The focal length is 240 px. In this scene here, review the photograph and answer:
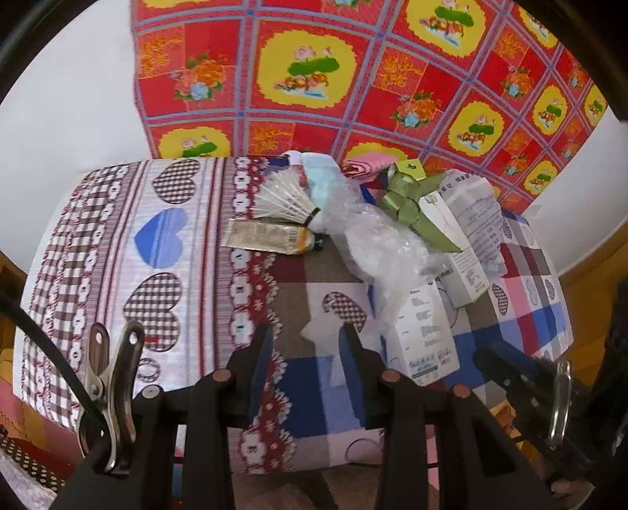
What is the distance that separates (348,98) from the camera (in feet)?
0.837

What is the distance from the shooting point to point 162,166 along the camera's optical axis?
0.291 m

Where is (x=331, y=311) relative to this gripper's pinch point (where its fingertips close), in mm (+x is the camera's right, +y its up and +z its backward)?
(29, -11, -116)

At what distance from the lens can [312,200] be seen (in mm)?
268

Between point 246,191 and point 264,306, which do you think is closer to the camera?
point 264,306

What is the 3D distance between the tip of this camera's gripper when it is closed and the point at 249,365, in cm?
5.0

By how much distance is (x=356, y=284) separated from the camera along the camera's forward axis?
0.267 metres

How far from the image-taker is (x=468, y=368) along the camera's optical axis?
23.9 centimetres

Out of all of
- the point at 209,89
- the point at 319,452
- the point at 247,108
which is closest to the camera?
the point at 319,452

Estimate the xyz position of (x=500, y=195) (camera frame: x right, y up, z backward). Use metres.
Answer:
(0.465, 0.172, -0.413)

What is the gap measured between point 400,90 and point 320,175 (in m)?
0.169

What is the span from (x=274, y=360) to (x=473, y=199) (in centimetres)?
35.3

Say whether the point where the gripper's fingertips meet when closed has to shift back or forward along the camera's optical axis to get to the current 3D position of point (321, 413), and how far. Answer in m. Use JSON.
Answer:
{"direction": "forward", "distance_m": 0.064}

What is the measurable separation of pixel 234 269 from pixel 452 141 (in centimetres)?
39.1

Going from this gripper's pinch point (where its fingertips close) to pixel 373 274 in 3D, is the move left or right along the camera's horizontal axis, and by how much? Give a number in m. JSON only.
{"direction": "right", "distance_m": 0.070}

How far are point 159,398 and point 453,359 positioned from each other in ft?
0.859

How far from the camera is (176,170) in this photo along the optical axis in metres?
0.292

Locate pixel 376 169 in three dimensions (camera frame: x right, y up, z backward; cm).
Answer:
(9.4, 12.8, -28.6)

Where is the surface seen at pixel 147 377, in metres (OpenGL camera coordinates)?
(-0.149, -0.105, -0.177)

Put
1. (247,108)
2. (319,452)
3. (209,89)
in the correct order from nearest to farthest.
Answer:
(319,452) < (209,89) < (247,108)

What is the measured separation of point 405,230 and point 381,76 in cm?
20.4

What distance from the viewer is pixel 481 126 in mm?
268

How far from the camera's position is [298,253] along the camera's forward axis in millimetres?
263

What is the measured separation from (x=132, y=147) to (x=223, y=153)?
156 millimetres

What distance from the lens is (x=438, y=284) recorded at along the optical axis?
291 millimetres

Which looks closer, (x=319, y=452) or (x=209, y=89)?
(x=319, y=452)

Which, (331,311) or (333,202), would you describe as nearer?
(331,311)
